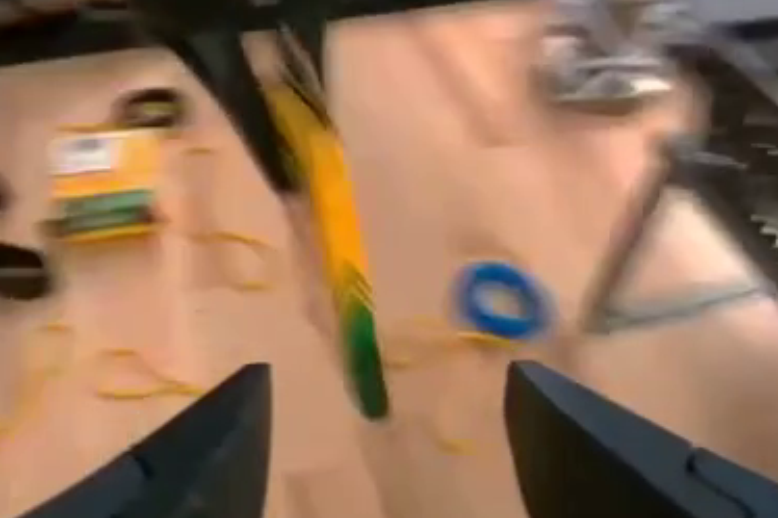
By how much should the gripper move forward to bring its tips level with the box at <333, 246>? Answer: 9.5 centimetres
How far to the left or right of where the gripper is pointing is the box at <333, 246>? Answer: left by 1.2 centimetres
